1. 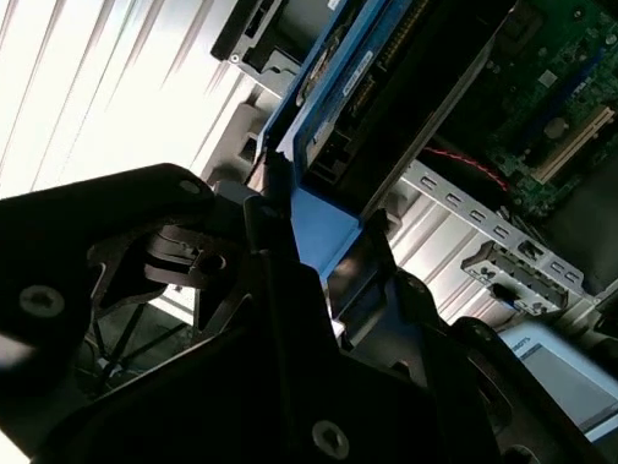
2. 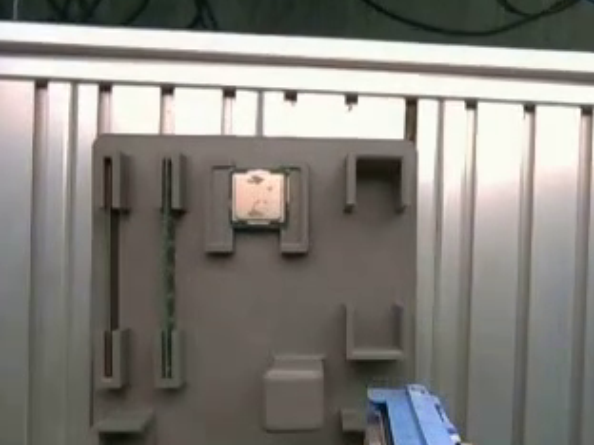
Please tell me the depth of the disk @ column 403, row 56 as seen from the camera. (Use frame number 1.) That's 131 mm.
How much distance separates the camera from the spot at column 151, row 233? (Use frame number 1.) Estimated at 102 mm.
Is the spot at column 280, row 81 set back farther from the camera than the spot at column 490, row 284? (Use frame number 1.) No
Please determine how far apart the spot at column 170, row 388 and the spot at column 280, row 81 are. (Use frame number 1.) That's roughly 262 mm.
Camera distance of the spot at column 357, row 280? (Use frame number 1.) Roughly 135 mm.
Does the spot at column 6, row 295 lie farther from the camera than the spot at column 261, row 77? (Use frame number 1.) No
